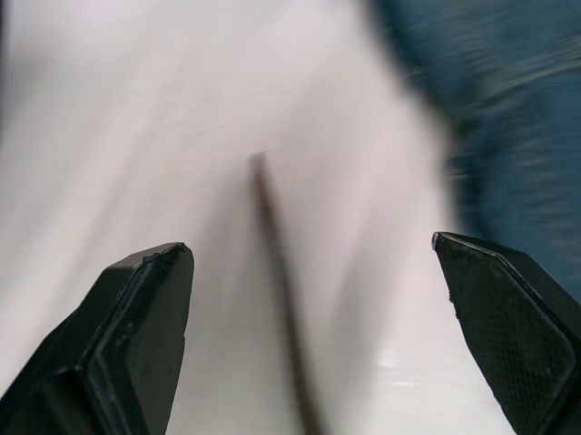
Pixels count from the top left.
line length the strap at [288, 310] to the spot at [236, 200] (inches): 2.5
the strap at [288, 310] camera distance (inches): 6.5
more distant: the spot at [236, 200] or the spot at [488, 297]: spot at [236, 200]
depth to the spot at [152, 279] (inches): 2.8
lens-to-spot at [525, 112] distance (inches): 6.8
